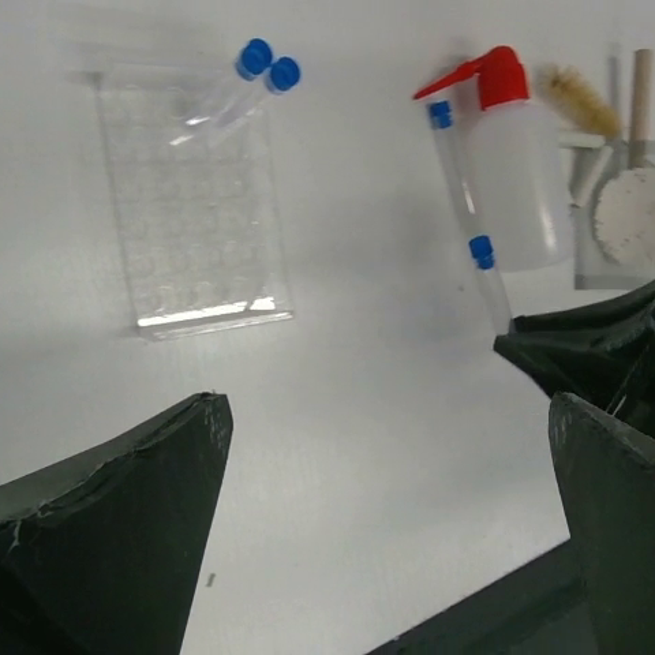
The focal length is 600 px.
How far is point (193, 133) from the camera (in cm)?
32.1
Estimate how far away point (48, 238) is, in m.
0.29
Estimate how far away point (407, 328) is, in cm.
40.6
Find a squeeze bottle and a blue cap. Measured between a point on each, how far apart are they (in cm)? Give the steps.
Squeeze bottle: pixel (511, 143), depth ≈ 39.2 cm
Blue cap: pixel (254, 60), depth ≈ 25.2 cm
Gap in the image plane ≈ 13.8 cm
Depth gap = 39.2 - 25.2 = 14.0 cm
Straight-line distance = sqrt(gap in the image plane^2 + depth gap^2) = sqrt(13.8^2 + 14.0^2) = 19.7 cm
